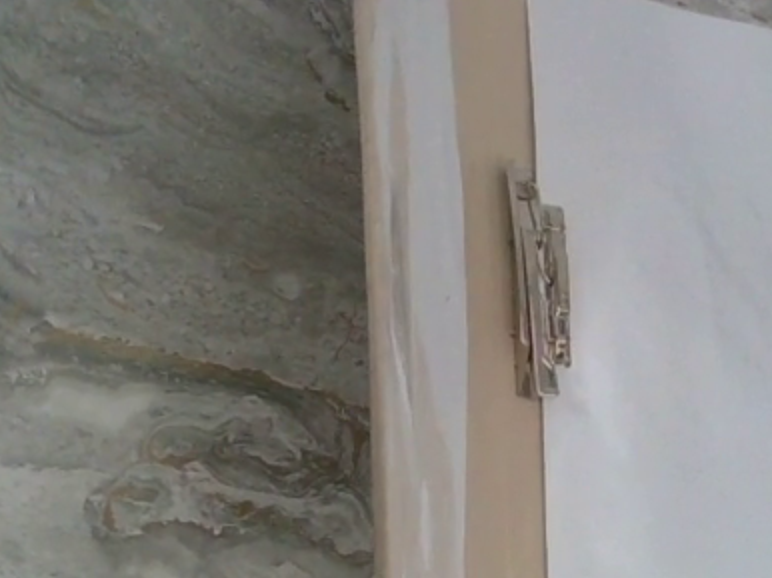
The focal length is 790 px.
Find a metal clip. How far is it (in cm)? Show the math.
Location: (541, 271)
Opposite edges: (535, 181), (545, 395)
Apparent size = sqrt((545 - 535)^2 + (395 - 181)^2) = 214 px
True size: about 9.1 cm
Distance = focal length * true size / apparent size = 790 * 9.1 / 214 = 33.6 cm
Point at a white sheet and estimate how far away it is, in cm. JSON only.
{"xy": [737, 471], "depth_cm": 34.5}
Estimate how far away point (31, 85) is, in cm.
27.8
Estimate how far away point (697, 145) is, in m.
0.37
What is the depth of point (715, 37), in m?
0.39
